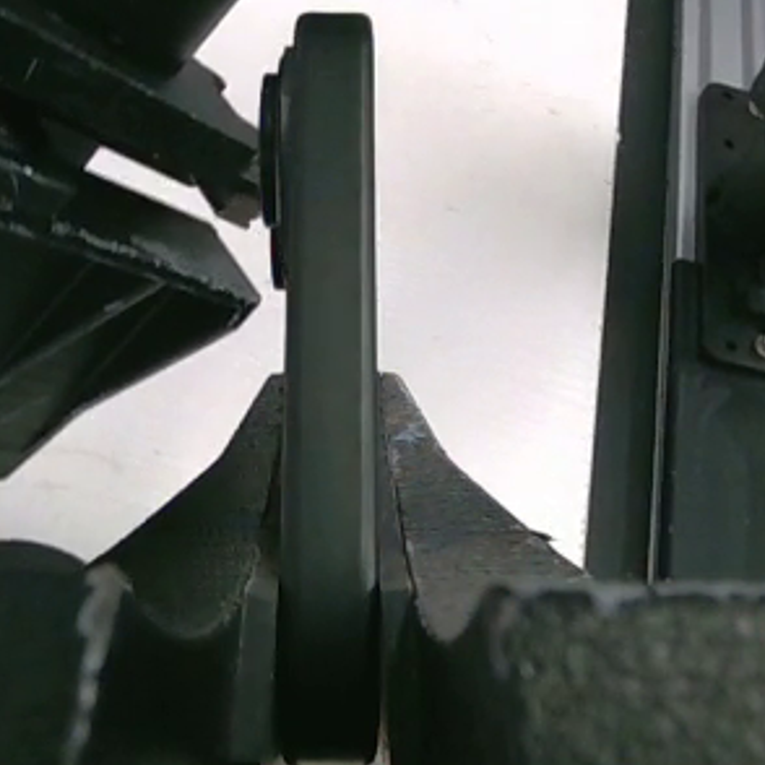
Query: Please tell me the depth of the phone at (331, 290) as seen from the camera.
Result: Approx. 9.0 cm
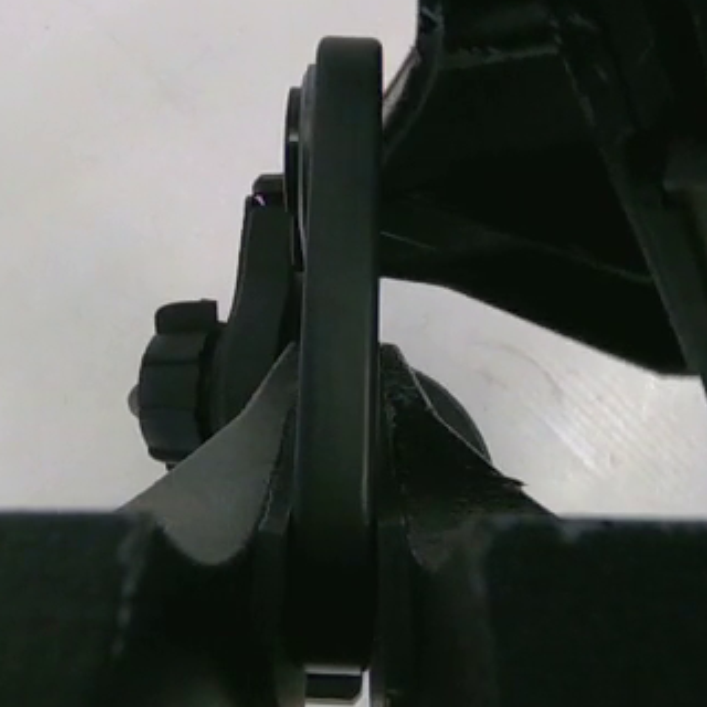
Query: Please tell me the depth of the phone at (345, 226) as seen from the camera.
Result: Approx. 9.5 cm
